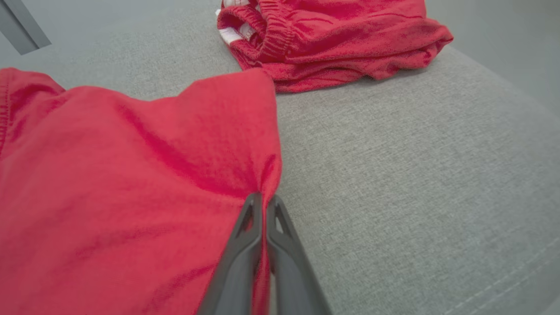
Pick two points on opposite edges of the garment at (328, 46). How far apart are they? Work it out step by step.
True size ≈ 17.0 cm
Endpoints: (228, 46), (443, 46)
Apparent size = 443 - 228 = 215 px
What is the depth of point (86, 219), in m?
0.10
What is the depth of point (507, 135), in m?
0.15
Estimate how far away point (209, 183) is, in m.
0.12
